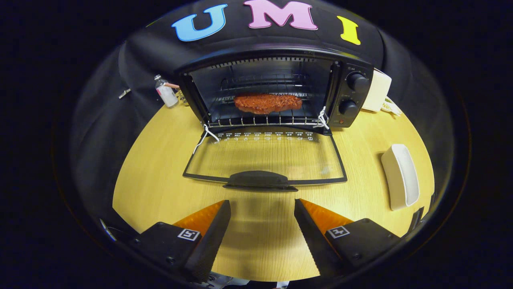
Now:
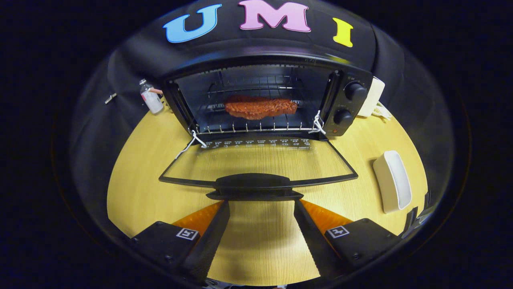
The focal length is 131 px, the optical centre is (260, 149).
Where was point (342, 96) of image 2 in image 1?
[345, 86]
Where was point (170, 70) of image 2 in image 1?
[183, 64]
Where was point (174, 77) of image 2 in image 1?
[188, 70]
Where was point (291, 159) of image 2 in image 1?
[296, 152]
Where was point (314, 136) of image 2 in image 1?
[318, 130]
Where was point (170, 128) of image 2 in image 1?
[184, 120]
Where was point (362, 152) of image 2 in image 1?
[371, 145]
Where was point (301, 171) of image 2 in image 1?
[308, 160]
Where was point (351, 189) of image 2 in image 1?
[358, 181]
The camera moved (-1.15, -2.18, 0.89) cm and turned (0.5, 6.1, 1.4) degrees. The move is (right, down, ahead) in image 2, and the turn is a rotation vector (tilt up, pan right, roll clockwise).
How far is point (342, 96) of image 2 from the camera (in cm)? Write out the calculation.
Match in image 1: (345, 86)
Lens distortion: too large to triangulate
Depth by eye: about 15.5 cm
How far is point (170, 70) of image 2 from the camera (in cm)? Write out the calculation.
Match in image 1: (183, 64)
Lens distortion: too large to triangulate
Depth by eye: about 11.4 cm
